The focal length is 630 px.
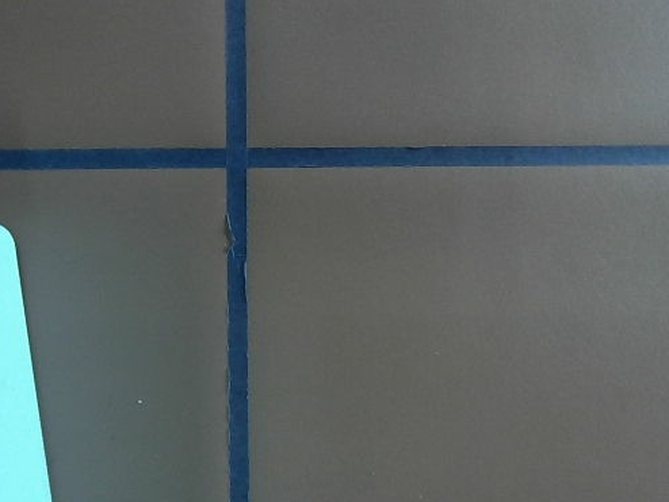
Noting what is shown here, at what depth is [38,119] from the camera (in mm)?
306

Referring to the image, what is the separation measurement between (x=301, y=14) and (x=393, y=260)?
13.1 centimetres

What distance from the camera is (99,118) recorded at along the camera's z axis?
307 millimetres

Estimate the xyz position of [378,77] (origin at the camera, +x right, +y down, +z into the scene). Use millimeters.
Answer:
(22, -86, 311)

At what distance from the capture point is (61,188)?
0.307m

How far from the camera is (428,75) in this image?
1.023 feet

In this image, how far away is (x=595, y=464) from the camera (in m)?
0.321

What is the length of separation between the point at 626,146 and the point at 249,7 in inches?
7.93

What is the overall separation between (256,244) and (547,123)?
15.8 centimetres

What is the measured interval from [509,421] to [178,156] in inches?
8.40

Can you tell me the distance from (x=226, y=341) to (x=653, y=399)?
219mm

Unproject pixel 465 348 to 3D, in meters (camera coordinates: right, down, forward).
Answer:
(0.066, 0.049, 0.317)

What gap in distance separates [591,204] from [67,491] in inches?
11.77

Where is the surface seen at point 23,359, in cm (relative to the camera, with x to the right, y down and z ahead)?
(-14.2, 5.0, 28.7)

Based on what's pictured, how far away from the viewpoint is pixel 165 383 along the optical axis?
31.2 centimetres

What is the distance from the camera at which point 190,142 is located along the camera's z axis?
0.309 m

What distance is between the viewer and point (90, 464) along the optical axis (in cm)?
31.1

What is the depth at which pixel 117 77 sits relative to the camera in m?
0.307
